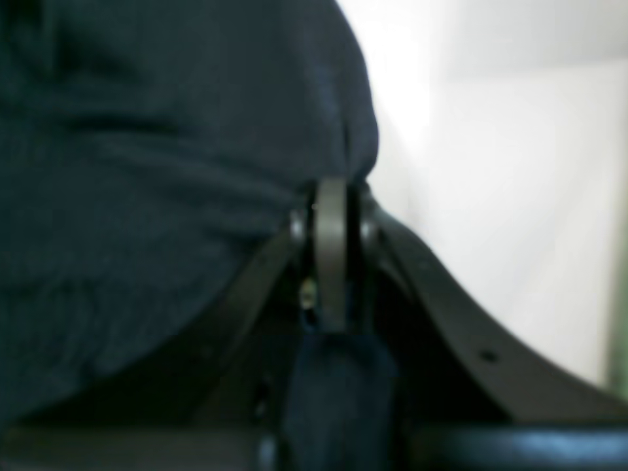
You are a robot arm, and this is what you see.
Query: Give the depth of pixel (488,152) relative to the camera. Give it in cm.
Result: 18.2 centimeters
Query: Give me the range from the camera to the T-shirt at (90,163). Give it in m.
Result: 0.129 meters
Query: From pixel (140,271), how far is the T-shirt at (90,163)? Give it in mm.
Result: 40 millimeters
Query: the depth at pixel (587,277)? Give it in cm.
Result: 19.9 centimeters
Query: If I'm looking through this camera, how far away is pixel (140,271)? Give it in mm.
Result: 131 millimeters
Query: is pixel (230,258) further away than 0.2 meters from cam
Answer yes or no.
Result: no
